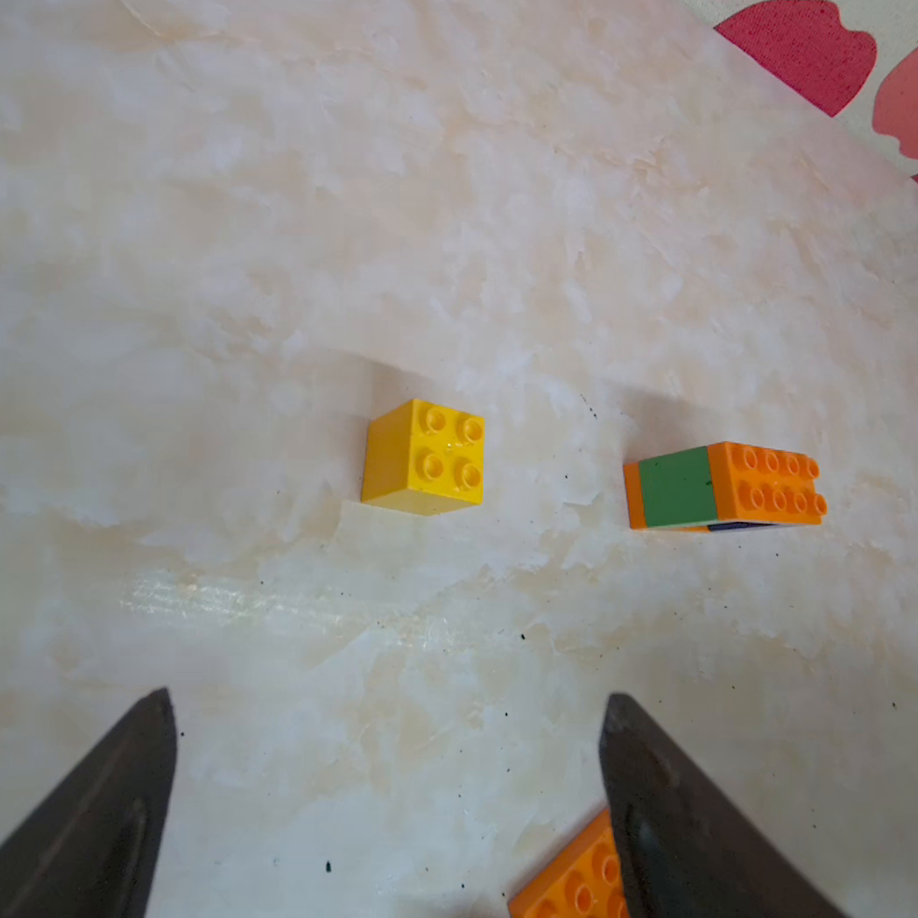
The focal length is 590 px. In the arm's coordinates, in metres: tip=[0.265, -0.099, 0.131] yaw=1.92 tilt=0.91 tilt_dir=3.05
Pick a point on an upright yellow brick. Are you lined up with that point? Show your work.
Upright yellow brick: at (422, 457)
Spot straight below the gripper: (216, 659)
Error right in the picture: about 0.056 m
Error up in the picture: about 0.061 m
Picture right, in the arm's axes = (cos(yaw), sin(yaw)) = (cos(1.92), sin(1.92)) = (-0.342, 0.940)
Picture up, in the arm's axes = (-sin(yaw), cos(yaw)) = (-0.940, -0.342)
Move = error right * picture right + error up * picture up = 0.056 * (-0.342, 0.940) + 0.061 * (-0.940, -0.342) = (-0.076, 0.032) m
New position = tip + move = (0.265, -0.099) + (-0.076, 0.032) = (0.189, -0.067) m
Length of the move = sqrt((-0.076)^2 + 0.032^2) = 0.082 m
Lined up (within 0.02 m)? 0.082 >= 0.02, so no
